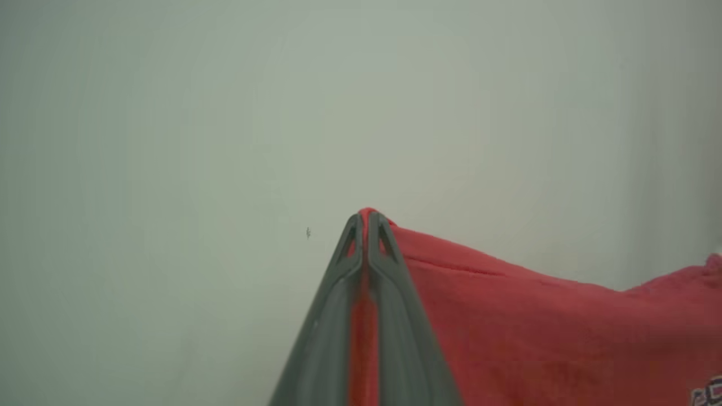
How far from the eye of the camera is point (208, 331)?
8.52 inches

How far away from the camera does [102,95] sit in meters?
0.195

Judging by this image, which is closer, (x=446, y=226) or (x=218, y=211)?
(x=218, y=211)

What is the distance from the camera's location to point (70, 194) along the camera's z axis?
18.6 centimetres

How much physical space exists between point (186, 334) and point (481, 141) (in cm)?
54.1

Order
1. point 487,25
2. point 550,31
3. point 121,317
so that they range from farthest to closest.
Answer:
point 550,31 > point 487,25 > point 121,317

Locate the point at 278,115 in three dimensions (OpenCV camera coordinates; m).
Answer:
(-0.074, -0.088, 0.243)

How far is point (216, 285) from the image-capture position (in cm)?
21.9

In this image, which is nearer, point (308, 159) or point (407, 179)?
point (308, 159)

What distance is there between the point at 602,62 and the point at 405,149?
667 millimetres

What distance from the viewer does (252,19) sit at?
23.8 centimetres

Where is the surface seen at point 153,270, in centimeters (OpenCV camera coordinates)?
(-15.9, 4.4, 20.4)

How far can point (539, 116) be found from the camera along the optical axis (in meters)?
0.570

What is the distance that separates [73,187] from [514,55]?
691mm

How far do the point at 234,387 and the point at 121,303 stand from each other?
11.1cm

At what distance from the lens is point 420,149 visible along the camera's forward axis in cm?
33.6

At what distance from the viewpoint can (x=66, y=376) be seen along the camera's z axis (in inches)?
7.11
